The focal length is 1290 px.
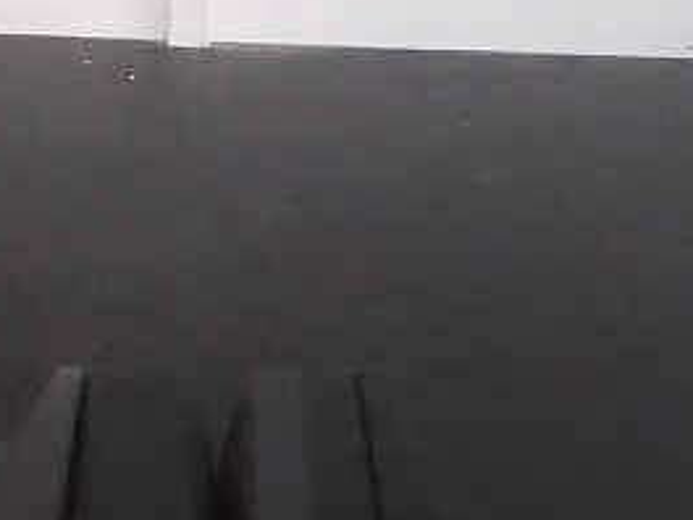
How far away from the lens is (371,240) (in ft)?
2.015

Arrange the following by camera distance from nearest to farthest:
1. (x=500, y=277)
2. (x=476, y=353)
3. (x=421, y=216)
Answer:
(x=476, y=353) → (x=500, y=277) → (x=421, y=216)

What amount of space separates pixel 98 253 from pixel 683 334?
25.0 centimetres

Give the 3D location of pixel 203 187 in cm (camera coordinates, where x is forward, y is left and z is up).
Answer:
(65.2, 7.2, 3.6)

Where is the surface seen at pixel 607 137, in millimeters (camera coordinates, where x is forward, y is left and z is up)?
(765, -151, 71)

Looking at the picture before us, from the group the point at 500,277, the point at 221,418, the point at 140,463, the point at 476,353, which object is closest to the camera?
the point at 140,463

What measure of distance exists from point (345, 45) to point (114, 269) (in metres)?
0.379

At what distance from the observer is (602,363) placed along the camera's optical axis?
527 millimetres

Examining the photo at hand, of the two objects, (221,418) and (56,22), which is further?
(56,22)

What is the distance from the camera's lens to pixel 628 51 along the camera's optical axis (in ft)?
3.051

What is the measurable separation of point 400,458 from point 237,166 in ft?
1.895

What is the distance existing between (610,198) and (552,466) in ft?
0.830

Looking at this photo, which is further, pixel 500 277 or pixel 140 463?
pixel 500 277

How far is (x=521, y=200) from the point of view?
26.32 inches

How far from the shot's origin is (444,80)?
0.842 m

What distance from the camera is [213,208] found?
630 millimetres

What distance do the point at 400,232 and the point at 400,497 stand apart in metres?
0.523

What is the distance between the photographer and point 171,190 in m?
0.644

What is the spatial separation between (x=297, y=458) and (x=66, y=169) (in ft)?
1.882

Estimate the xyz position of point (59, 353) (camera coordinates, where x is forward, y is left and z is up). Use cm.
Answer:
(49.5, 10.9, -3.6)

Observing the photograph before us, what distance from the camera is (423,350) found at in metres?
0.523

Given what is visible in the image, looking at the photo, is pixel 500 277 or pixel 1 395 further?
pixel 500 277

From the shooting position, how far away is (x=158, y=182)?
650 mm
